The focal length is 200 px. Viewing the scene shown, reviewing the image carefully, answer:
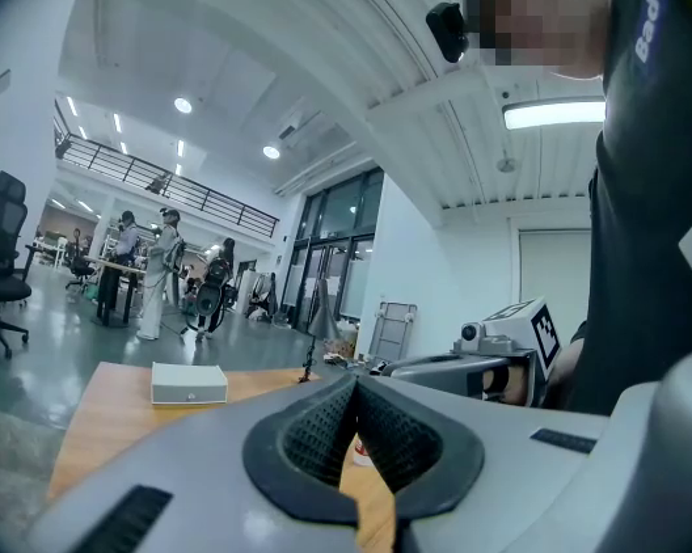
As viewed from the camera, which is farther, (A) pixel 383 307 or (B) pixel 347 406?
(A) pixel 383 307

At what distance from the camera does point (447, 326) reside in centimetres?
248.7

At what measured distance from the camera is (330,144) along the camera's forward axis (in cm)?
426.4

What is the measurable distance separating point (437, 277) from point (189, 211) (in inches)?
233.50

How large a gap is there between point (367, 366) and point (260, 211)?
5270 millimetres

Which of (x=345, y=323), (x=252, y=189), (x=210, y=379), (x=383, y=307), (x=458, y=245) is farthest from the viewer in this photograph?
(x=252, y=189)

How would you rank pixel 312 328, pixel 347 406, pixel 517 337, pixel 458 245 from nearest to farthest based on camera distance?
pixel 347 406 < pixel 517 337 < pixel 312 328 < pixel 458 245

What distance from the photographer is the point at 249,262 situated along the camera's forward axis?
5991 mm

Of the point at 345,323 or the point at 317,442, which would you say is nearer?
the point at 317,442

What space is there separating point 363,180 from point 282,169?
98.46 inches

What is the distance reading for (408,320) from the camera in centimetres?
284.3

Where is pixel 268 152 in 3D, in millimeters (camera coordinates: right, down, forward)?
(-2086, -3293, 4616)

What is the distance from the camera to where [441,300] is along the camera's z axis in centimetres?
264.3

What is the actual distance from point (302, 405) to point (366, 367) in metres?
3.192

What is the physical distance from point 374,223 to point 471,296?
8.377 feet

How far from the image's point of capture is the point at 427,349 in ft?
8.466

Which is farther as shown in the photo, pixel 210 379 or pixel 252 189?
pixel 252 189

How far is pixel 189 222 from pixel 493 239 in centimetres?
658.0

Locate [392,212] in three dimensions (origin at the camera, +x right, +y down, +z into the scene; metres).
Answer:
(0.871, -1.207, 3.581)

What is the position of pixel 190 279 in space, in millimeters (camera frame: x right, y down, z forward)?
(-3454, 56, 3790)

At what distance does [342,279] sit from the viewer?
14.061ft

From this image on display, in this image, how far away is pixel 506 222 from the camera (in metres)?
2.240

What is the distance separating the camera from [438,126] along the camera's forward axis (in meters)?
1.526
